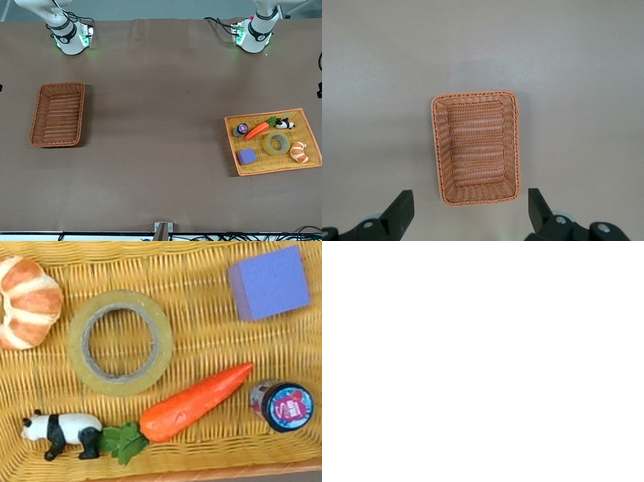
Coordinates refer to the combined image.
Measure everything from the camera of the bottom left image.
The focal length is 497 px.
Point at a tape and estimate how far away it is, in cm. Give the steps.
Position in the image: (78, 347)
Edge pixels: (120, 289), (120, 397)
Apparent span = 397 - 289 = 108 px
Real span ≈ 11.2 cm
Distance = focal length * real span / apparent span = 497 * 11.2 / 108 = 51.5 cm
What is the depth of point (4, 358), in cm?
56.3
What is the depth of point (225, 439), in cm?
57.4
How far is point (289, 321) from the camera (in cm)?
54.8
